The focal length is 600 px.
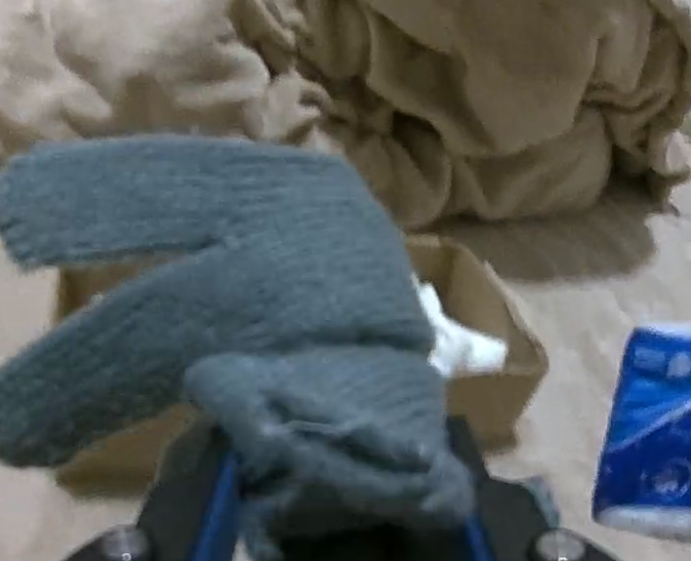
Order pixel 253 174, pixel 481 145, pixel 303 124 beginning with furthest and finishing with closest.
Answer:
pixel 481 145 → pixel 303 124 → pixel 253 174

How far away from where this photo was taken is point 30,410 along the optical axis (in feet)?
0.31

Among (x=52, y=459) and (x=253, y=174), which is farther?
(x=253, y=174)

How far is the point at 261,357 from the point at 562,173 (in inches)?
21.52

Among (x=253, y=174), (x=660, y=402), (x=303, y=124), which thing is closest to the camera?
(x=253, y=174)

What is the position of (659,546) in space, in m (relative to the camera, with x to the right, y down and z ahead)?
(0.183, 0.154, 0.290)

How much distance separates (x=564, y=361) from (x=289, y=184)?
348mm

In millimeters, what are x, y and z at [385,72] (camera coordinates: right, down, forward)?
(31, -162, 448)

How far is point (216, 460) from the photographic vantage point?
99 mm

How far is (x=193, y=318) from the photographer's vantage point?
0.360ft

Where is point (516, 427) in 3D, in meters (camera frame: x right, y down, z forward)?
(0.107, 0.092, 0.356)

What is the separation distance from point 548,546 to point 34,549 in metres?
0.23

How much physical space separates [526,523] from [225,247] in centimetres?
7.5

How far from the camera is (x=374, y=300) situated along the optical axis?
0.12 m

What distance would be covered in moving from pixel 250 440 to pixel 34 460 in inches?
1.64

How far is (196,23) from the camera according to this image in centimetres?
38.6

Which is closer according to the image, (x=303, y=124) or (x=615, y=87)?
(x=303, y=124)

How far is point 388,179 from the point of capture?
506 mm

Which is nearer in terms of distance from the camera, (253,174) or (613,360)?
(253,174)

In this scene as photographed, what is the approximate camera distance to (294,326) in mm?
115

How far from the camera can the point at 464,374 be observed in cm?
28.2

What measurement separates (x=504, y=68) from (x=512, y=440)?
0.863 ft

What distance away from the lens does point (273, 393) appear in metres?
0.10
